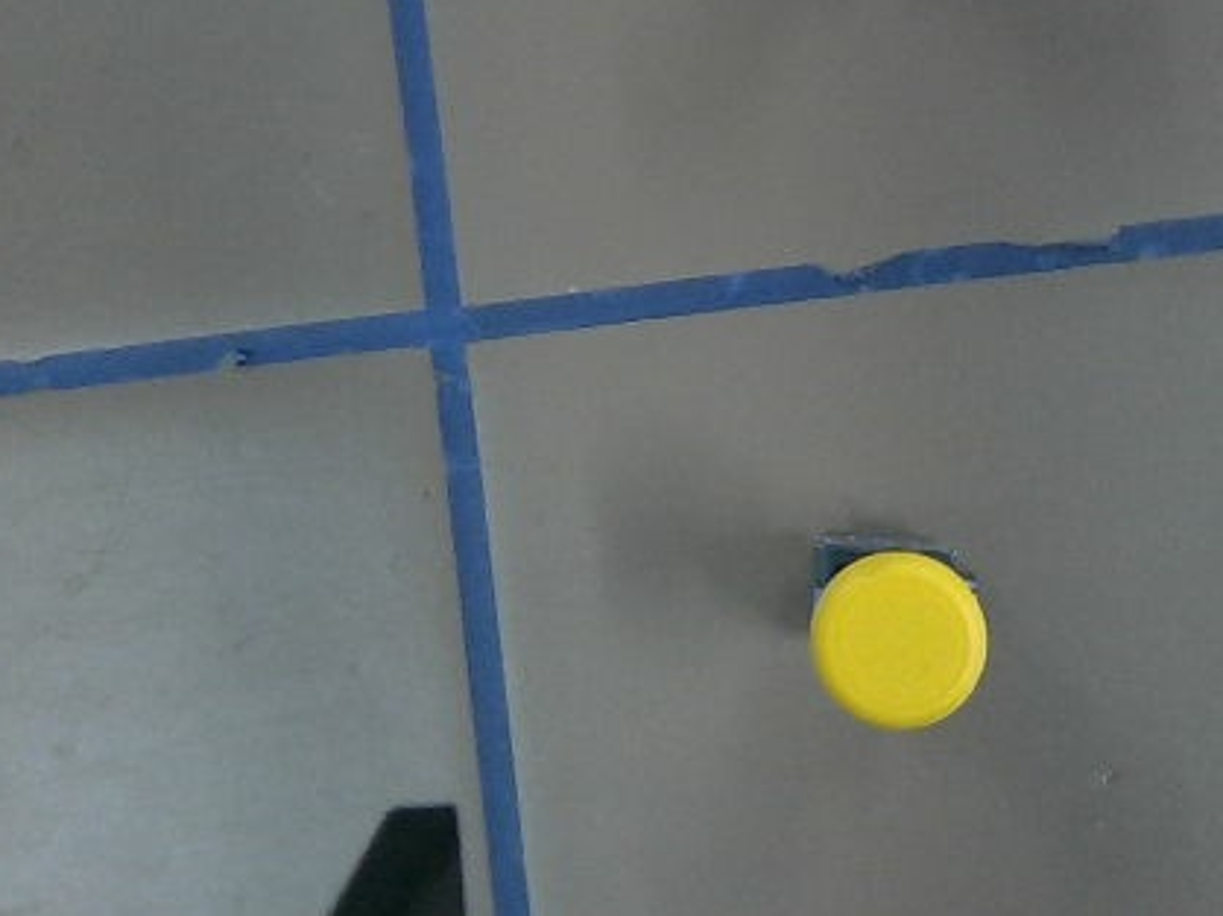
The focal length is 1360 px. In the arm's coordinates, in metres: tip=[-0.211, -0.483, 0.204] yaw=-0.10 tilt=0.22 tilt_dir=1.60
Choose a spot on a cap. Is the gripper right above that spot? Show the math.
Cap: pixel (899, 630)
Where the gripper would land: (844, 670)
Gap right in the picture ≈ 0.012 m
Gap up in the picture ≈ 0.008 m
Picture right, in the arm's axes = (cos(yaw), sin(yaw)) = (cos(-0.10), sin(-0.10)) = (0.995, -0.100)
Picture up, in the arm's axes = (-sin(yaw), cos(yaw)) = (0.100, 0.995)
Move = gap right × picture right + gap up × picture up = 0.012 × (0.995, -0.100) + 0.008 × (0.100, 0.995) = (0.013, 0.007) m
New position = tip + move = (-0.211, -0.483) + (0.013, 0.007) = (-0.198, -0.476) m
Length of the move = √(0.013² + 0.007²) = 0.015 m
Lined up (within 0.02 m)? 0.015 < 0.02, so yes
